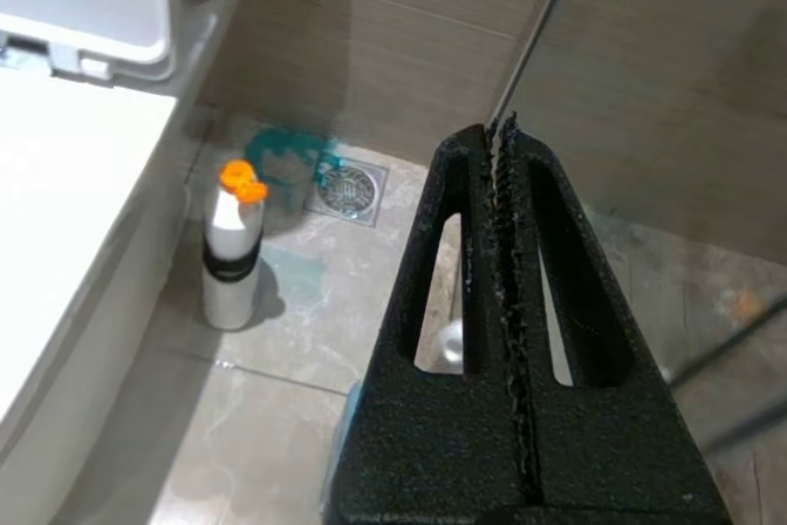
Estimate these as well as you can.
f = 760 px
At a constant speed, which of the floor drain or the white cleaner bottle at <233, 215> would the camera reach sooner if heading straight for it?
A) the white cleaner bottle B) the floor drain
A
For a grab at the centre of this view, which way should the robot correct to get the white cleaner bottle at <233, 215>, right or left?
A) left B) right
A
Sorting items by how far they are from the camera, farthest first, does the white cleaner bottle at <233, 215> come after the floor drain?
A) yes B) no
A
